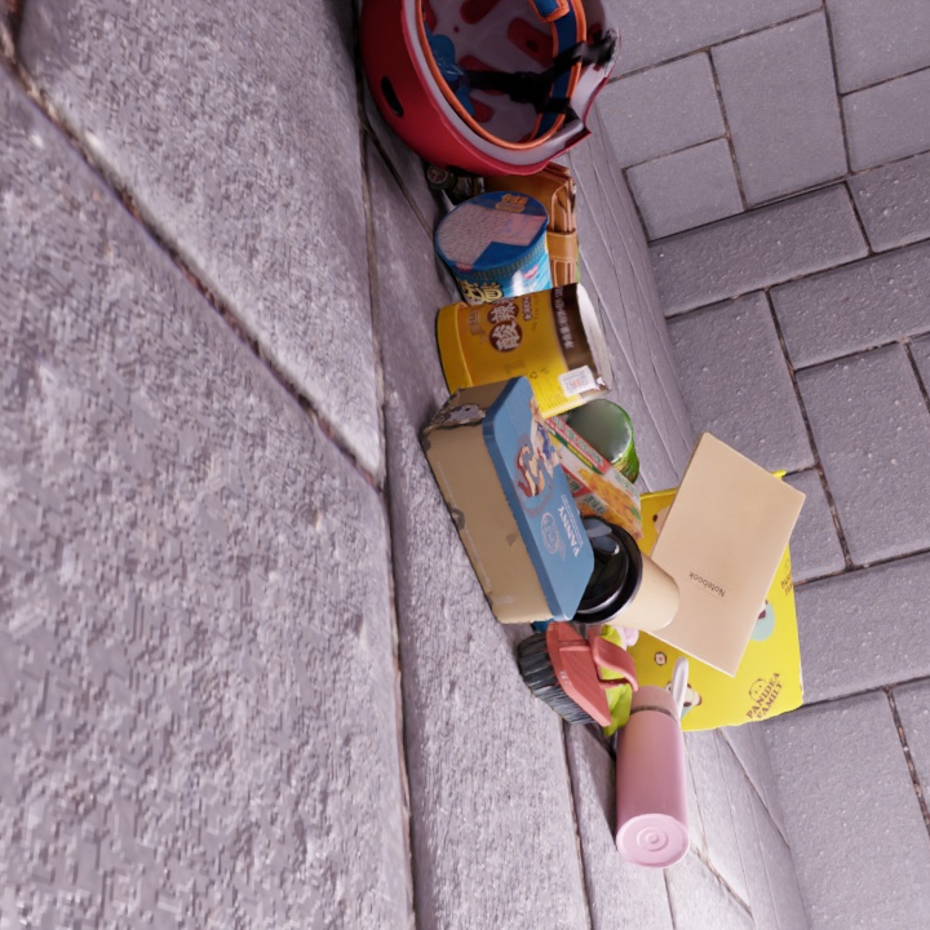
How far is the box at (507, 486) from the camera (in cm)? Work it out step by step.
Edges: (468, 388), (567, 620)
Actual size across the line of sight ≈ 18.1 cm
Size in pixels = √((567 − 468)² + (620 − 388)²) = 252 px
Focal length ≈ 1190 px
Depth = focal length × actual size / size in pixels = 1190 × 18.1 / 252 = 85.5 cm
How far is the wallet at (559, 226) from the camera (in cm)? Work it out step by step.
Edges: (553, 163), (554, 286)
Actual size across the line of sight ≈ 11.0 cm
Size in pixels = √((554 − 553)² + (286 − 163)²) = 123 px
Depth = focal length × actual size / size in pixels = 1190 × 11.0 / 123 = 106.4 cm
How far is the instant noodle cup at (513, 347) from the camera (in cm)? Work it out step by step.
Edges: (438, 350), (608, 350)
Actual size across the line of sight ≈ 13.7 cm
Size in pixels = 608 − 438 = 170 px
Depth = focal length × actual size / size in pixels = 1190 × 13.7 / 170 = 95.9 cm
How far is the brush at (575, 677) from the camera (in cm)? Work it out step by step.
Edges: (520, 672), (635, 672)
Actual size across the line of sight ≈ 9.1 cm
Size in pixels = 635 − 520 = 115 px
Depth = focal length × actual size / size in pixels = 1190 × 9.1 / 115 = 94.2 cm
